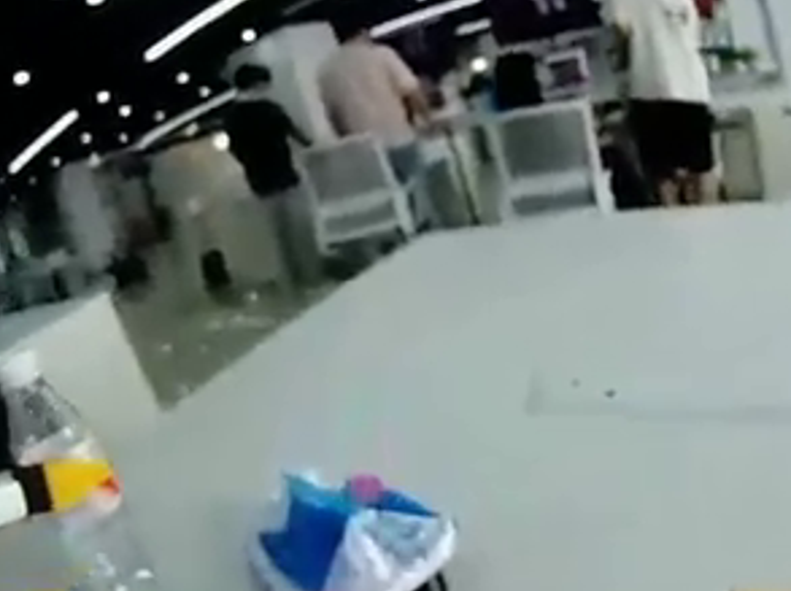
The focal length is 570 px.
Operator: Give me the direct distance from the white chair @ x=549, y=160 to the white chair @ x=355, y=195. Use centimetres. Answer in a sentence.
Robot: The distance from the white chair @ x=549, y=160 to the white chair @ x=355, y=195 is 95.9 centimeters.
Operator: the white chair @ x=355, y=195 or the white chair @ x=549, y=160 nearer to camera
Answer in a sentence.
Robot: Of the white chair @ x=549, y=160 and the white chair @ x=355, y=195, the one nearer the lens is the white chair @ x=549, y=160.
